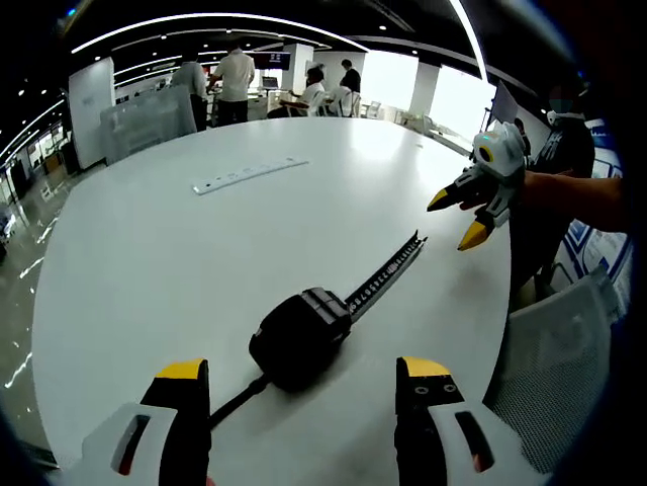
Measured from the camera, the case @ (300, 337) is 13.1 cm away.
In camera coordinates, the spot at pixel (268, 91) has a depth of 304.2 cm.
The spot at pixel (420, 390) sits 6.8 cm from the camera.
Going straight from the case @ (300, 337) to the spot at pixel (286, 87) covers 564.8 cm.
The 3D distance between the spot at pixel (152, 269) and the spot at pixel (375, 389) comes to 30.6 cm.
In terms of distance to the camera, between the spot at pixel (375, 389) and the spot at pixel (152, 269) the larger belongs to the spot at pixel (152, 269).
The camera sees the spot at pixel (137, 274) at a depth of 22.3 cm.
